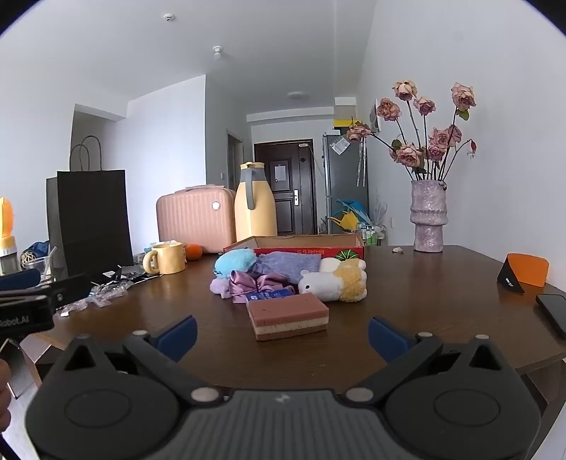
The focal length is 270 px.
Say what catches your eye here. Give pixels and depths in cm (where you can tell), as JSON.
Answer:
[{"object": "pale purple puff", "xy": [219, 285], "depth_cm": 49.7}, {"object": "shiny purple satin scrunchie", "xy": [254, 285], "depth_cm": 46.3}, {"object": "layered sponge", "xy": [288, 316], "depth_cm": 32.8}, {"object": "fluffy blue puff", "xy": [235, 260], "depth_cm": 50.0}, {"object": "dark wooden table", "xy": [406, 283], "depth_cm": 51.0}, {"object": "small blue packet", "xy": [270, 294]}]

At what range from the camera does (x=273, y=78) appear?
3097mm

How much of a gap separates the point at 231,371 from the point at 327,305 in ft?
0.713

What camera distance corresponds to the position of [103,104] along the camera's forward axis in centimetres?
249.8

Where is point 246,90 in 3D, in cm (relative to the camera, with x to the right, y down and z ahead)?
(-57.0, -251.2, 345.5)

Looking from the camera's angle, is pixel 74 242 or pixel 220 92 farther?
pixel 220 92

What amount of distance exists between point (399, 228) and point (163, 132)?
307.5 cm

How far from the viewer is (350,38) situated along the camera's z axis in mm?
1943

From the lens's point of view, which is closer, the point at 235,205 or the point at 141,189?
the point at 235,205

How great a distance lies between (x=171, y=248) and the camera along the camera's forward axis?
68.8 cm

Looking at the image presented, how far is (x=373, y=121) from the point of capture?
2.399 metres

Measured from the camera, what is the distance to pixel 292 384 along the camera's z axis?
0.791 feet

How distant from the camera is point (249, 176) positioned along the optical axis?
77.2 cm

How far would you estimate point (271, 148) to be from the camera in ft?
16.395

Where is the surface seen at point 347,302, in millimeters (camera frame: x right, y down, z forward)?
(110, 83, 439)

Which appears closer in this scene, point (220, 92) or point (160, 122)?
point (160, 122)

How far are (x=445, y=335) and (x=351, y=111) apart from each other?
4.129 meters

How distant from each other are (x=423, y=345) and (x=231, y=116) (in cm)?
447.7
